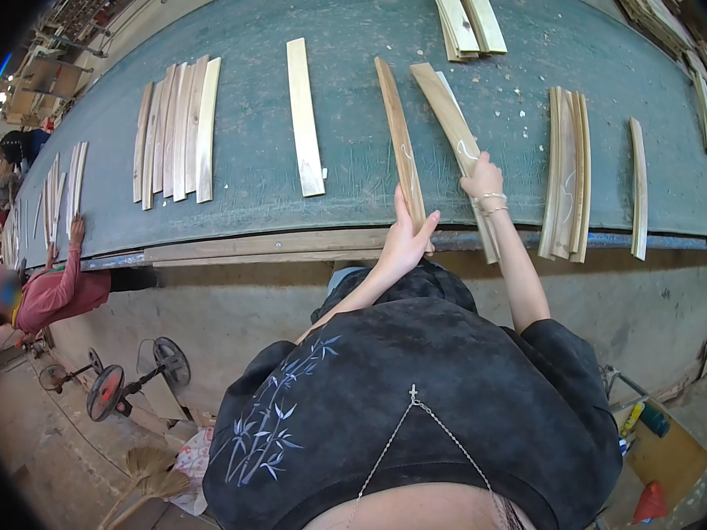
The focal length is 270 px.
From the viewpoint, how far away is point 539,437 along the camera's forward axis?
0.123 metres

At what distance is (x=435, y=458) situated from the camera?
126 millimetres

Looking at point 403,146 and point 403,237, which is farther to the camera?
point 403,146

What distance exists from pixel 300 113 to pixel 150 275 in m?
1.561

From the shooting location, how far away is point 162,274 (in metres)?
1.454

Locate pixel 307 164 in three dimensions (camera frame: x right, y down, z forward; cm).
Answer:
(-9.2, -19.8, 50.8)

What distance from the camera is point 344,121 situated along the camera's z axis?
51.2cm

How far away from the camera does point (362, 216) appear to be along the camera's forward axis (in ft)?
1.630

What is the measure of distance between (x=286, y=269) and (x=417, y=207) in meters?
1.072

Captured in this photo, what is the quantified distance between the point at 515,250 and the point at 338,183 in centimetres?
35.0

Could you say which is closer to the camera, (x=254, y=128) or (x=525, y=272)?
(x=525, y=272)

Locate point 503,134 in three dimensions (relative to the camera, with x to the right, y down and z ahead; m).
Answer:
(0.314, -0.280, 0.463)

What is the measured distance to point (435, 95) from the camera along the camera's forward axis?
0.428m

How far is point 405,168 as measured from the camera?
15.79 inches

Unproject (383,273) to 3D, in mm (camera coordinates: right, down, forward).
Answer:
(39, 11, 349)

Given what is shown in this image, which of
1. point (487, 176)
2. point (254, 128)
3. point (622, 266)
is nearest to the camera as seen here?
point (487, 176)

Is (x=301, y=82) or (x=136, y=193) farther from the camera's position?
(x=136, y=193)

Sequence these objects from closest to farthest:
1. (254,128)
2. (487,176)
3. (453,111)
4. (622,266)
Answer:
(487,176) → (453,111) → (254,128) → (622,266)

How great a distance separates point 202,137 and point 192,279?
116.7 cm

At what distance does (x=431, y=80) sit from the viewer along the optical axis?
0.429m

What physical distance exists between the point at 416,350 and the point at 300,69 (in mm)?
604

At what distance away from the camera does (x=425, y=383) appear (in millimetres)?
175

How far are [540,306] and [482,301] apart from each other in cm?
103.3
